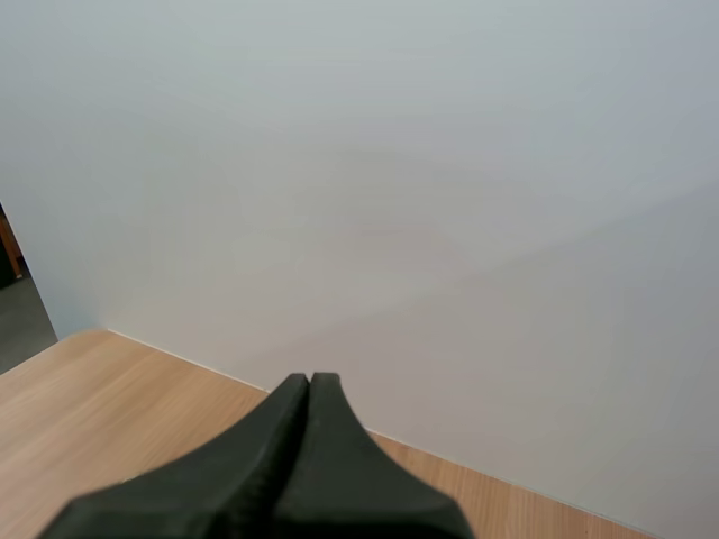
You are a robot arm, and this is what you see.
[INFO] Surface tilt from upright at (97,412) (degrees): 90°
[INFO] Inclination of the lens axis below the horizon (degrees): 29°
